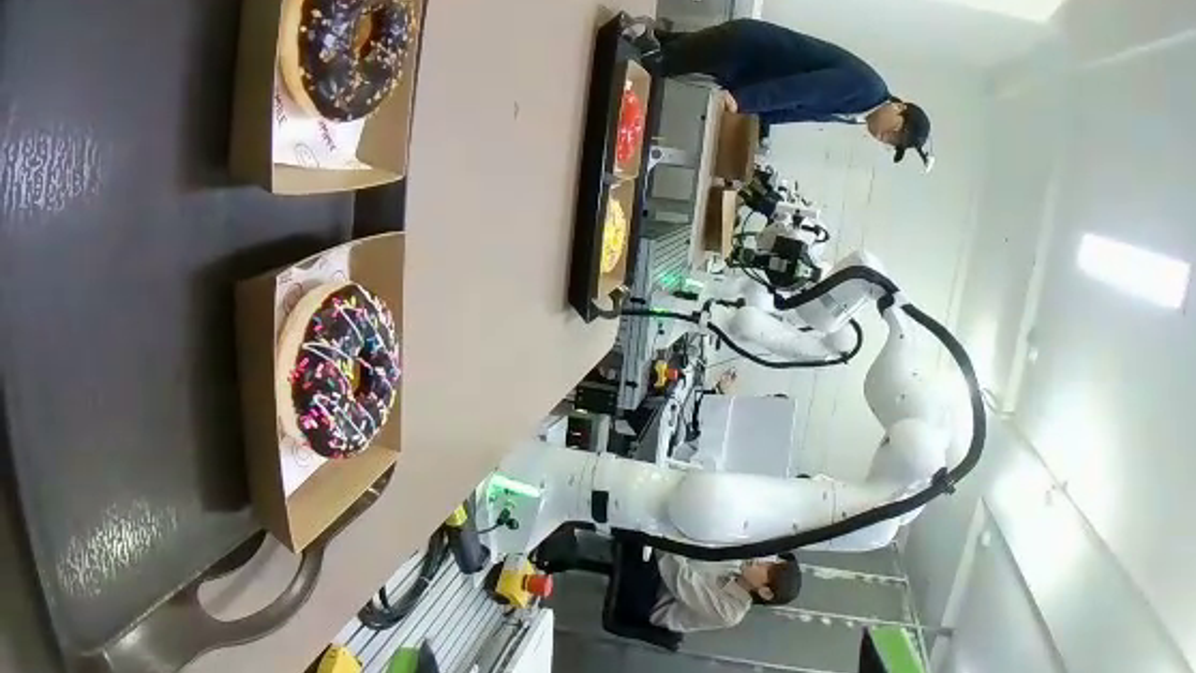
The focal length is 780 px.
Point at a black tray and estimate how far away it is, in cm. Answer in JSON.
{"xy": [626, 39], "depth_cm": 88.5}
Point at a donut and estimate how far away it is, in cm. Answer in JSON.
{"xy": [350, 5], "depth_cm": 30.4}
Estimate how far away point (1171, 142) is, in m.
2.29
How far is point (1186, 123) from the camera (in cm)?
217.4
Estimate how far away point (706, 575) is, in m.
3.27
